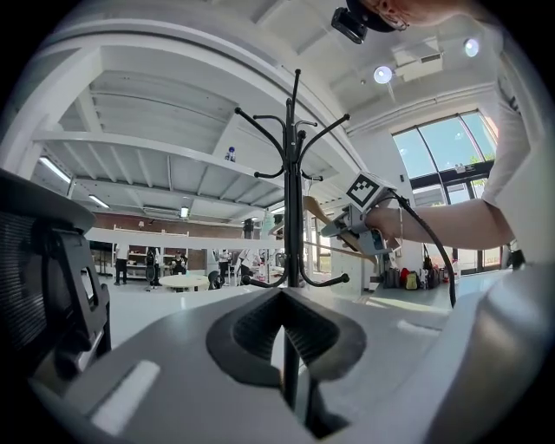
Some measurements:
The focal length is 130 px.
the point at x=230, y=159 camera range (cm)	75
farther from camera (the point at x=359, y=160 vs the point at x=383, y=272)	point at x=383, y=272
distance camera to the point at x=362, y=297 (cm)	261
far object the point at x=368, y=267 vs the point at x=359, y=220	point at x=368, y=267
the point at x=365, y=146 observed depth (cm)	315
